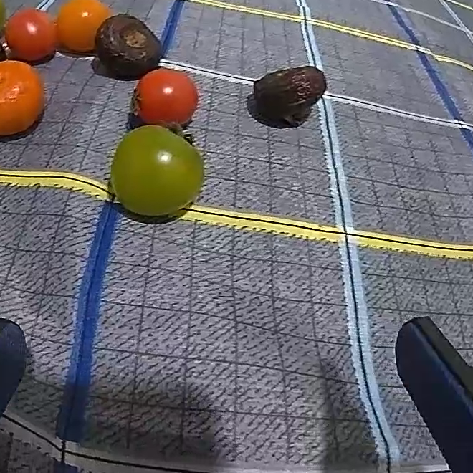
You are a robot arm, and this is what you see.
Question: If the arm adds an item to the right end of the row formed by the red tomato at pixel (166, 95) and the dark fruit at pixel (288, 92), which one does it go next to, the red tomato at pixel (166, 95) or the dark fruit at pixel (288, 92)?
1) the red tomato
2) the dark fruit
Answer: 2) the dark fruit

Question: To put a marker next to the red tomato at pixel (166, 95) on the side farthest from the dark fruit at pixel (288, 92), should it go on the left or right of the red tomato at pixel (166, 95) in the photo?
1) right
2) left
Answer: 2) left

Question: Cutting away the image from the top down, is the green tomato at pixel (155, 170) gone before the dark fruit at pixel (288, 92)?
1) yes
2) no
Answer: 2) no

Question: Of the two upright gridlines in a rule-of-thirds overlay, which one, right or left, is more distant from the green tomato at pixel (155, 170)?
1) left
2) right
Answer: 2) right

